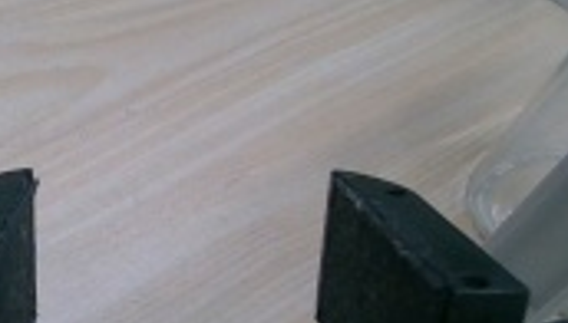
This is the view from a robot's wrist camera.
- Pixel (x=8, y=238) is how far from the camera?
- 8.9 centimetres
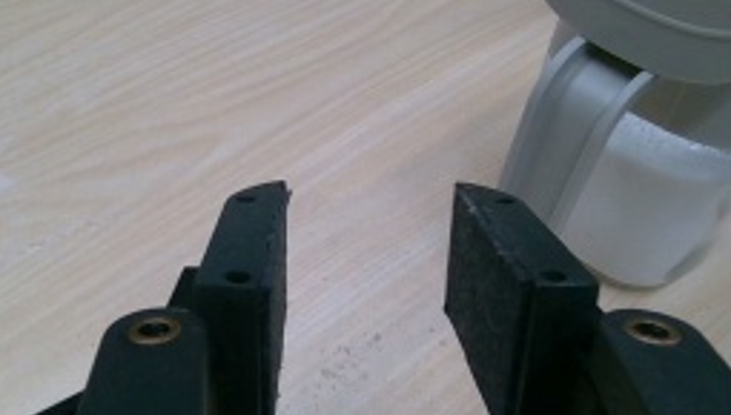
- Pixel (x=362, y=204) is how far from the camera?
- 24.6 centimetres
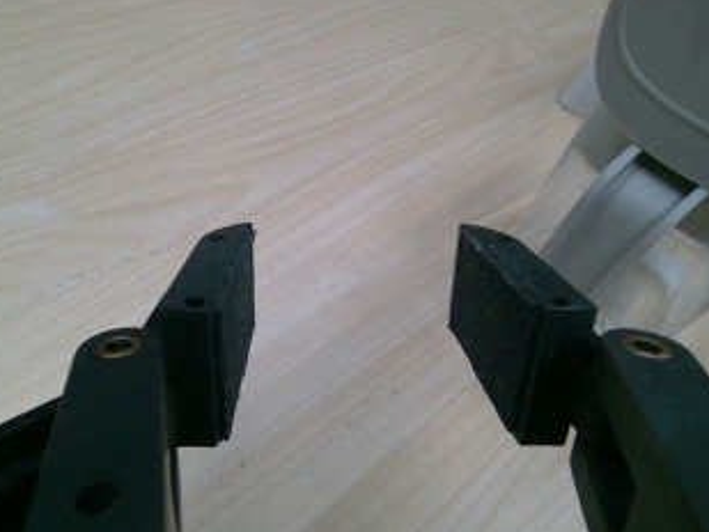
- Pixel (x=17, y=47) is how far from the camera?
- 26.9 centimetres
